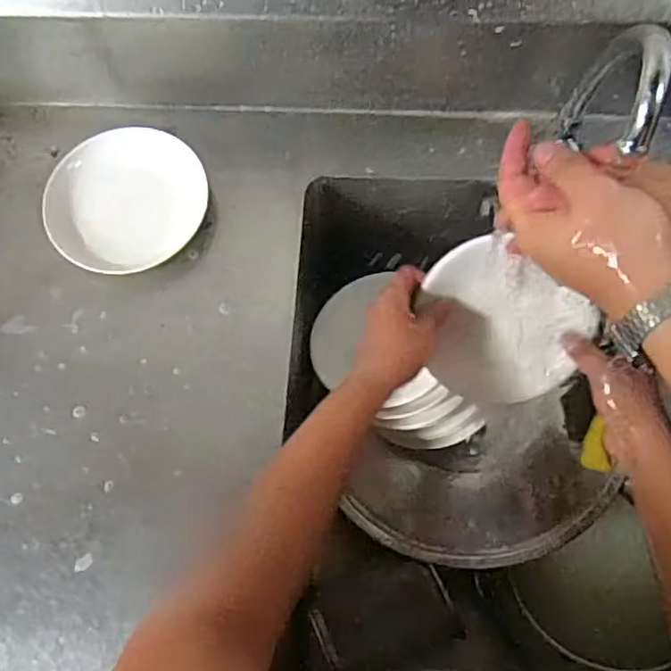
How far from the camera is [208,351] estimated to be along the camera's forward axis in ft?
1.795

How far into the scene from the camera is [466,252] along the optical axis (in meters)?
0.491

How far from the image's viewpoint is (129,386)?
21.10 inches

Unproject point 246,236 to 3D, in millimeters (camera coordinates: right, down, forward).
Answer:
(-81, -91, 582)

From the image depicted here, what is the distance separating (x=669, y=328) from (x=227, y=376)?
33.5 centimetres

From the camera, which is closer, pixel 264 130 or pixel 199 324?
pixel 199 324

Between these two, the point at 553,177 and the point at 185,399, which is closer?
the point at 553,177

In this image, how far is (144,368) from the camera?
1.784 ft

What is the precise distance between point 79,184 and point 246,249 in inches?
6.58

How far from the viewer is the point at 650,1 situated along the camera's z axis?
1.676 ft

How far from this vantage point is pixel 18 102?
65.8 centimetres

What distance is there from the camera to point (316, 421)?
16.78 inches

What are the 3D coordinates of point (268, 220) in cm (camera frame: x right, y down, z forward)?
(-6.2, -10.5, 58.5)

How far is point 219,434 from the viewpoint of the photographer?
1.699ft

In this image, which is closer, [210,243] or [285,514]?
[285,514]

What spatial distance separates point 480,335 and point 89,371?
0.332 meters

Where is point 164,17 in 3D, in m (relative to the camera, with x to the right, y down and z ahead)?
(-0.147, -0.273, 0.547)

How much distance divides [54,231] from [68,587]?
1.007 ft

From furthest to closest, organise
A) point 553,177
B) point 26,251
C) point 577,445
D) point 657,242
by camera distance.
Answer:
point 26,251, point 577,445, point 553,177, point 657,242

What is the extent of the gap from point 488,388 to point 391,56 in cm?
30.5

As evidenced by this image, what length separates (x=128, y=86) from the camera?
61.6cm

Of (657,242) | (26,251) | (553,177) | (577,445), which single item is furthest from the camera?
(26,251)

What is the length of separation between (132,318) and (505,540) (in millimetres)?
398
